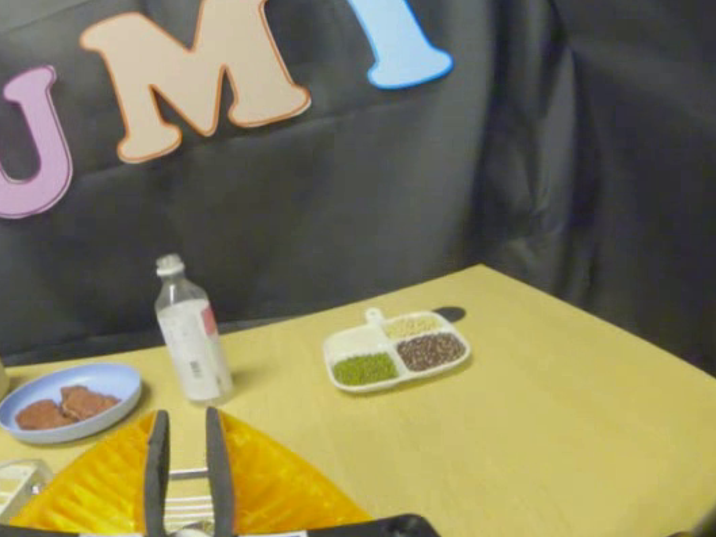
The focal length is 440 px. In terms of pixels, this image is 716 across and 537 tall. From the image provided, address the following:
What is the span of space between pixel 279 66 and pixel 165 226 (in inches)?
15.93

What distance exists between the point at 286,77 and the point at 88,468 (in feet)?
2.552

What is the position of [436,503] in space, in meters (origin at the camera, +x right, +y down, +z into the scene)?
(0.075, 0.192, 0.280)

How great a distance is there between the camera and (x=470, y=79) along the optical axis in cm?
72.7

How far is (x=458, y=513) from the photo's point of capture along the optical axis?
0.265m

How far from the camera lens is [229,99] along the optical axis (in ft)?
2.345

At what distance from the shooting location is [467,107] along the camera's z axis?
0.735 meters

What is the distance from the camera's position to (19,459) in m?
0.333

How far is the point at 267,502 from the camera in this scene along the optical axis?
0.278ft

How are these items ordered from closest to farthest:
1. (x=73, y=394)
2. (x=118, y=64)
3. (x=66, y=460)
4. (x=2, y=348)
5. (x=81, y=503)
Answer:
(x=81, y=503) < (x=66, y=460) < (x=73, y=394) < (x=118, y=64) < (x=2, y=348)

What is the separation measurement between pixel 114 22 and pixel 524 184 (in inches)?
33.57

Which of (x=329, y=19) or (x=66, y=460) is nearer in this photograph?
(x=66, y=460)

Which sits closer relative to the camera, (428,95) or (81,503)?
(81,503)

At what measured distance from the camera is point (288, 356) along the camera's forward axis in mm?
559

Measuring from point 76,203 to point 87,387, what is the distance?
43.7 cm

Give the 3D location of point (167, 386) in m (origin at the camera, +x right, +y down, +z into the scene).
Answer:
(-0.233, 0.179, 0.513)

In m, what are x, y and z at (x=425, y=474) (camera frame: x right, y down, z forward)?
(0.068, 0.181, 0.315)

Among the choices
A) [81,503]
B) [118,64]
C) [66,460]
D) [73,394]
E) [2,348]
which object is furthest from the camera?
[2,348]

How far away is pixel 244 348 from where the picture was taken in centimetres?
60.4

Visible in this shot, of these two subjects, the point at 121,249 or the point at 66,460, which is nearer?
the point at 66,460

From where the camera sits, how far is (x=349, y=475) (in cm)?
32.3

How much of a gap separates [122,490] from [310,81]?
2.575ft

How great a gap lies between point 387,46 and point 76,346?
94.1cm
